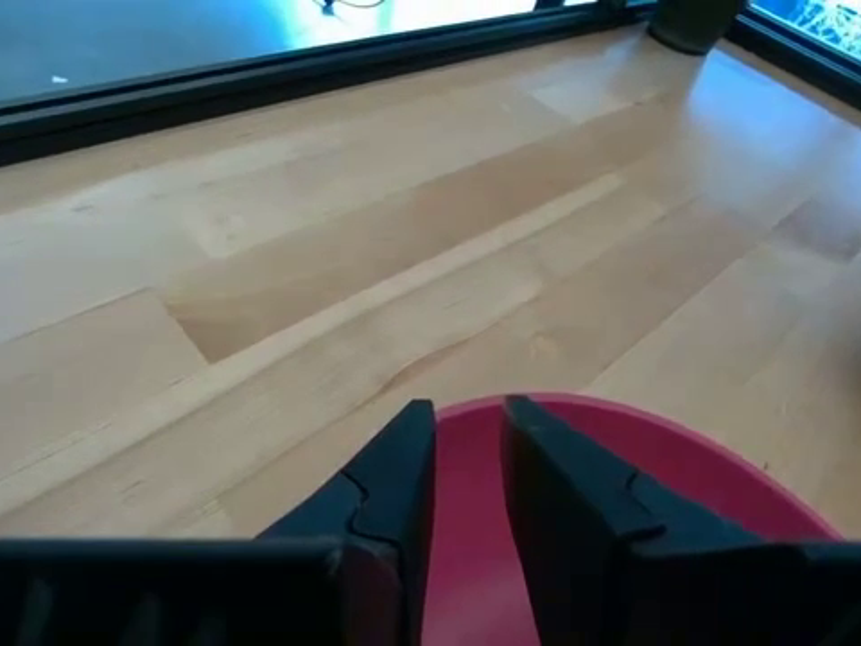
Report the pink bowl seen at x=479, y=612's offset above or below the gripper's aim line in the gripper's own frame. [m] 0.077m down
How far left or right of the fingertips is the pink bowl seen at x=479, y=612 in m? 0.012m right
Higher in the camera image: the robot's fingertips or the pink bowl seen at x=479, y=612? the robot's fingertips
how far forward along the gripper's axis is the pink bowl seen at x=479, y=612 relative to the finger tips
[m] ~0.032m
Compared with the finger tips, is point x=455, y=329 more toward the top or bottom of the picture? top
